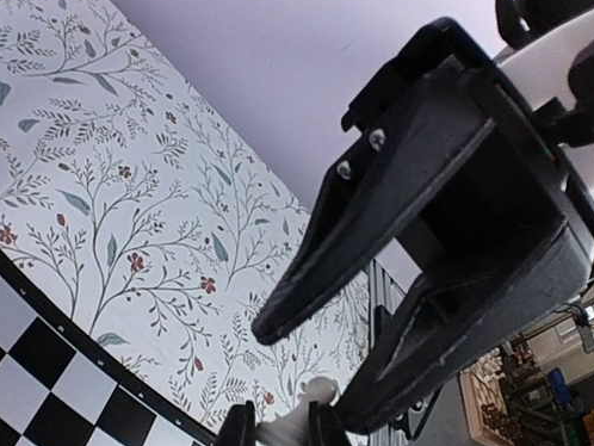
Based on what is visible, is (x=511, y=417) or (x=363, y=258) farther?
(x=511, y=417)

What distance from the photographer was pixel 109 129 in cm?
35.0

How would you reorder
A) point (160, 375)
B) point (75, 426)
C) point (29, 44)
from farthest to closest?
1. point (29, 44)
2. point (160, 375)
3. point (75, 426)

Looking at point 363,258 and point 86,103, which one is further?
point 86,103

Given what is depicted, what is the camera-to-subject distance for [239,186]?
48.8 cm

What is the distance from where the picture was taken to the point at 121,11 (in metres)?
0.470

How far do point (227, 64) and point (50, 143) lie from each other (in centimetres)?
32.4

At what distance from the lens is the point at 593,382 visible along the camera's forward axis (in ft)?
8.940

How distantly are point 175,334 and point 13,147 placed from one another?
0.191 meters

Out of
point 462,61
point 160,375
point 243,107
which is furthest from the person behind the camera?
point 243,107

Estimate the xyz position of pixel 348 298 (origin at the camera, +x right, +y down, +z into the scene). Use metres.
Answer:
(0.073, 0.106, 0.564)

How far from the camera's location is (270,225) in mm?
498

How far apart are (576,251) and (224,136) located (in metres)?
0.478

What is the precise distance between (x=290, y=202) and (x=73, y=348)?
40.2cm

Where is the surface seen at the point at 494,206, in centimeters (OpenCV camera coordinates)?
(5.9, -0.5, 11.2)

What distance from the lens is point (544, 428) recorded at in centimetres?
284.6

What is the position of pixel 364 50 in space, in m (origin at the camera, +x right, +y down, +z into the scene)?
(0.093, -0.234, 0.517)

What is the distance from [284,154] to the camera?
0.609 metres

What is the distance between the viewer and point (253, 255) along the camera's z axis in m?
0.437

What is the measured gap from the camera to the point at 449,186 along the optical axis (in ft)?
0.423

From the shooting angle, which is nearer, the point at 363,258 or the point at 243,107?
the point at 363,258

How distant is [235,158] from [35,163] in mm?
283

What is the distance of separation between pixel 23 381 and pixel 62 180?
163mm
